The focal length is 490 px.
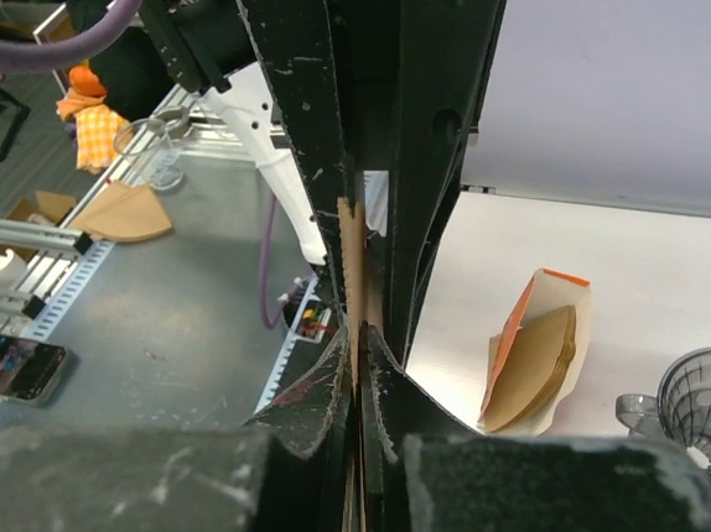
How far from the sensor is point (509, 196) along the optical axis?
711 millimetres

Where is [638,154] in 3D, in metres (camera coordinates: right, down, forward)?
(0.396, -0.157, 0.662)

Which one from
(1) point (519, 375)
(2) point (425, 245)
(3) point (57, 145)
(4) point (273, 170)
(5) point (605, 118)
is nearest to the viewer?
(2) point (425, 245)

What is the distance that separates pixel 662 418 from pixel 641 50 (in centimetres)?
46.2

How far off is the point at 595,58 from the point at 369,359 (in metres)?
0.619

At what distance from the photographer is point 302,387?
0.095 metres

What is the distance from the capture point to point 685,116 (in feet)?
1.975

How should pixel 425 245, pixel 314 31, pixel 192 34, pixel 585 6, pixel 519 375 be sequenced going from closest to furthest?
1. pixel 314 31
2. pixel 425 245
3. pixel 192 34
4. pixel 519 375
5. pixel 585 6

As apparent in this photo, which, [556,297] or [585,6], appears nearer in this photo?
[556,297]

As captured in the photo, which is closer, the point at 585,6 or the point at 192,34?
the point at 192,34

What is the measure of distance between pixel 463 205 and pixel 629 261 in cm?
23.3

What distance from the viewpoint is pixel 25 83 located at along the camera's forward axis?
2.710 metres

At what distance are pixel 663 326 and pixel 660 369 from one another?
0.057 meters

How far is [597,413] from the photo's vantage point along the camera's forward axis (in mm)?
504

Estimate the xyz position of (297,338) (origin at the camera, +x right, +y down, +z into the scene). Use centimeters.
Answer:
(-7.3, 9.2, 61.7)

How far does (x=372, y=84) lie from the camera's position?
0.458 feet

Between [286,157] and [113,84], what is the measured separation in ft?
3.790

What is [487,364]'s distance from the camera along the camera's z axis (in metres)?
0.558

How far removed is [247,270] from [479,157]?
0.395 meters

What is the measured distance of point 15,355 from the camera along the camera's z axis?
64.8 centimetres

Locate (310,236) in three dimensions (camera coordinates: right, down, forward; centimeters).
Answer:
(-4.5, -2.9, 49.3)

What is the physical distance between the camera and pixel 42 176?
218.3 centimetres

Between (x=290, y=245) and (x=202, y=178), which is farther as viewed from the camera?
(x=202, y=178)
